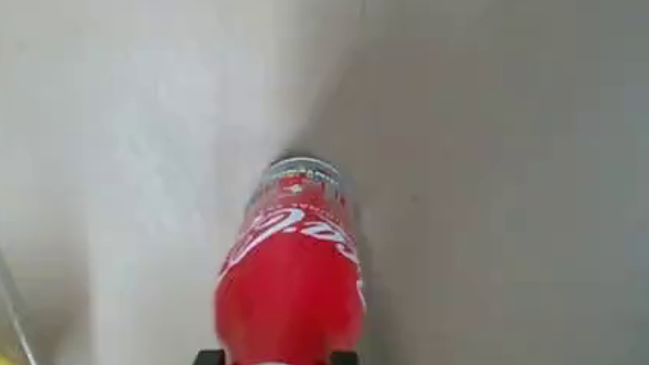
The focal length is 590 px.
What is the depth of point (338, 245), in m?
0.204
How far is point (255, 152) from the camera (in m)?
0.302
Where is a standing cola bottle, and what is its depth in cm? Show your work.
Position in the image: (285, 277)
Edges: (221, 342), (356, 343)
Apparent span = sqrt((356 - 221)^2 + (343 - 342)^2) = 135 px
Physical span: about 4.0 cm
Depth = focal length * physical span / apparent span = 590 * 4.0 / 135 = 17.5 cm
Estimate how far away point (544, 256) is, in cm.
31.0
